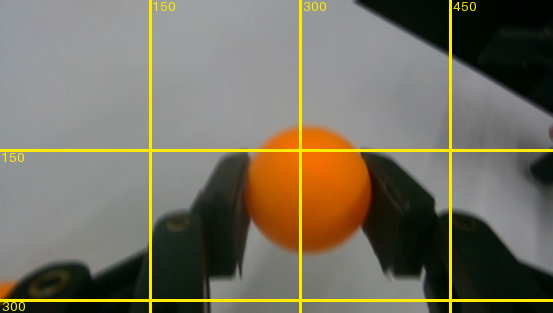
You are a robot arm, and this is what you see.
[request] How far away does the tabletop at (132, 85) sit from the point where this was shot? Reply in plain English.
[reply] The tabletop at (132, 85) has a depth from the camera of 21.8 cm.
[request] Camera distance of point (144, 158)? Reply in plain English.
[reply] The estimated depth of point (144, 158) from the camera is 18.6 cm.
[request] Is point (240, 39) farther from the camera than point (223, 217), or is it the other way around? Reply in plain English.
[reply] Of point (240, 39) and point (223, 217), the more remote from the camera is point (240, 39).
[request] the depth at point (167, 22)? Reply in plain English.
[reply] Point (167, 22) lies at roughly 27.0 cm from the camera.
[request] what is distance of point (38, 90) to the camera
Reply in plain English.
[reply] From the lens, point (38, 90) is about 19.4 cm away.
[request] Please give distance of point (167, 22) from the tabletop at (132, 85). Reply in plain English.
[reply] As the crow flies, point (167, 22) to the tabletop at (132, 85) is 9.1 cm.
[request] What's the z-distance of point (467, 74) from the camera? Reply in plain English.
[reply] The photo places point (467, 74) at a depth of 35.4 cm.
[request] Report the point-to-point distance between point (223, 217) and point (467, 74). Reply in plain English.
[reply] Between point (223, 217) and point (467, 74), the distance is 40.1 cm.
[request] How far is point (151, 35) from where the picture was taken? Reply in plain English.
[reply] The scene depth at point (151, 35) is 25.5 cm.
